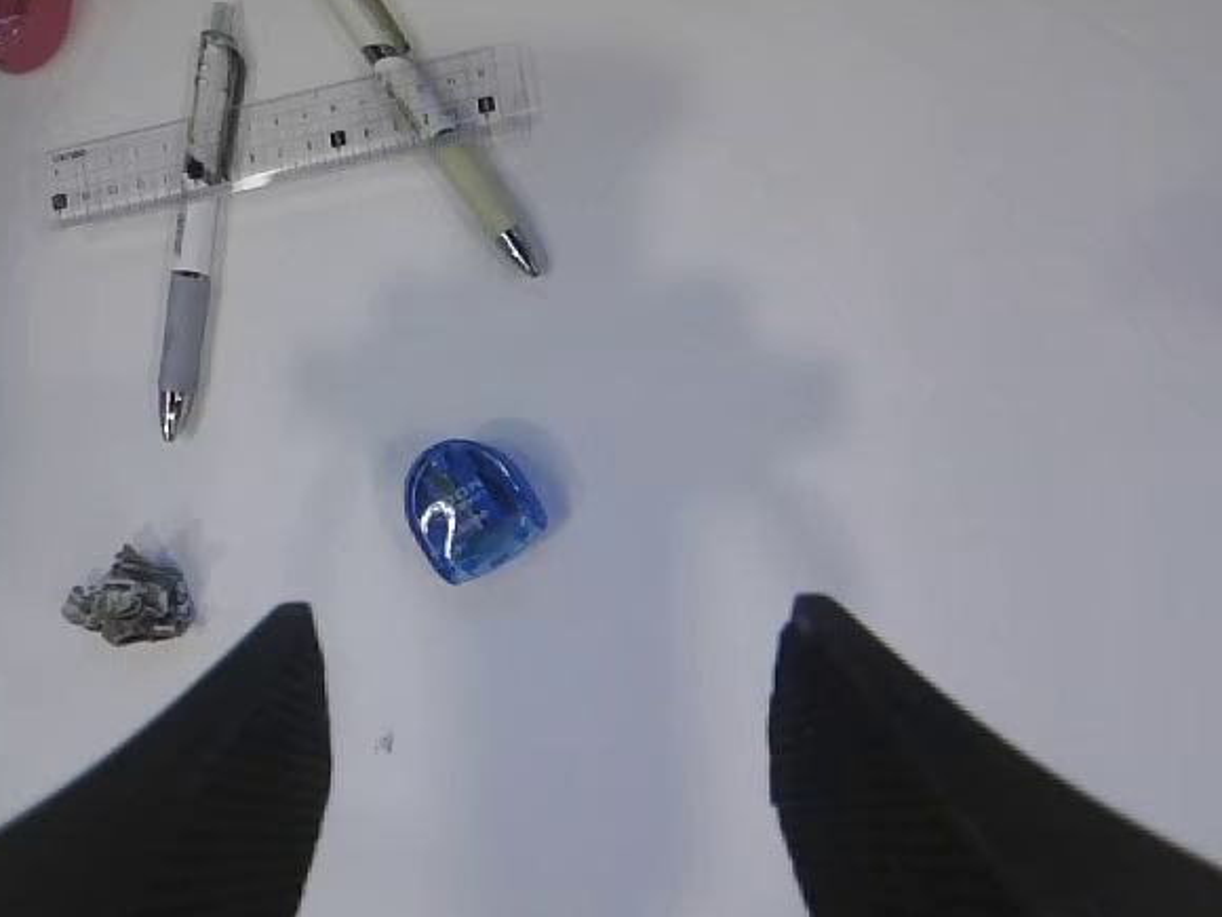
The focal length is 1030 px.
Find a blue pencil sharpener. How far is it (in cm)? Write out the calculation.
Pixel: (475, 513)
Edge pixels: (432, 448), (503, 561)
Apparent size = √((503 - 432)² + (561 - 448)²) = 133 px
Real size ≈ 3.9 cm
Distance from the camera = focal length · real size / apparent size = 1030 · 3.9 / 133 = 30.2 cm
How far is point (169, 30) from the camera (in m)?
0.362
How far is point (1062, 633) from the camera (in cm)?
28.6
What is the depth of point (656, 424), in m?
0.313
